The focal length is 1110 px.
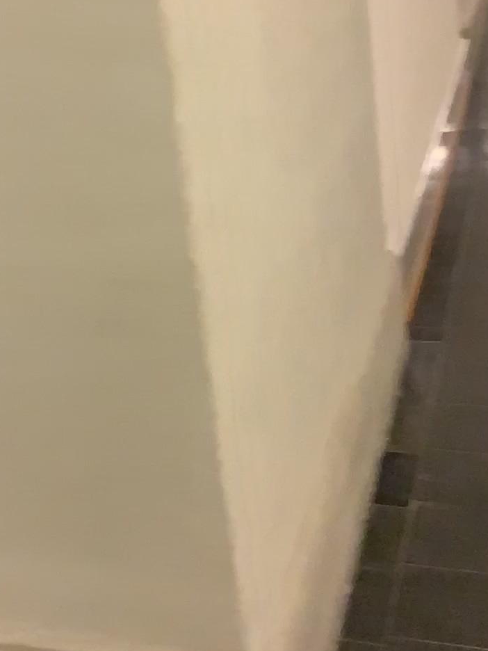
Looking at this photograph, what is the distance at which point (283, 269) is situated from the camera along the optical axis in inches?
80.0

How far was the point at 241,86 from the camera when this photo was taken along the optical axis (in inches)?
69.3

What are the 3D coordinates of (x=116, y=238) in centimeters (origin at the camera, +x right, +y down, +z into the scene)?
(-16, -11, 137)

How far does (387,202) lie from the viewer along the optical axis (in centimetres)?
366

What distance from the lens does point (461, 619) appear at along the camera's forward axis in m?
2.06

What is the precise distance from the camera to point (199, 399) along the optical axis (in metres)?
1.48

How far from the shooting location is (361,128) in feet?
9.78

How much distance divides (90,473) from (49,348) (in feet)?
0.65

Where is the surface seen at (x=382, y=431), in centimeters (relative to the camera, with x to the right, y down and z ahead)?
(32, 24, 265)

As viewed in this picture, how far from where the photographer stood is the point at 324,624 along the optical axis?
6.86 ft

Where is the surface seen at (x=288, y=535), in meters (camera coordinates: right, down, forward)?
(0.08, 0.37, 2.01)

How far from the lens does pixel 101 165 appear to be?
4.35 feet

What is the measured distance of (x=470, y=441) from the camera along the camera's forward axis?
255cm
